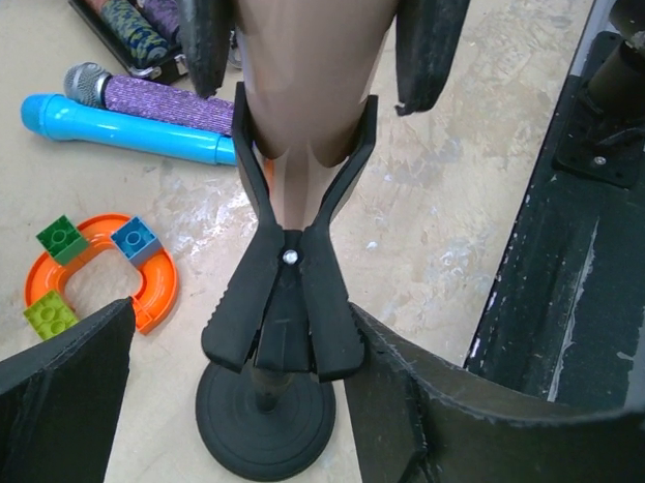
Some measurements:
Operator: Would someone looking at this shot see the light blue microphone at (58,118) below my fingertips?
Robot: no
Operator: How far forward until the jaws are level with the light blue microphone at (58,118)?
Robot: 31.5cm
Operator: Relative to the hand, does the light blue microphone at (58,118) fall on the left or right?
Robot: left
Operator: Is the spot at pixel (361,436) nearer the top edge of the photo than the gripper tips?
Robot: no
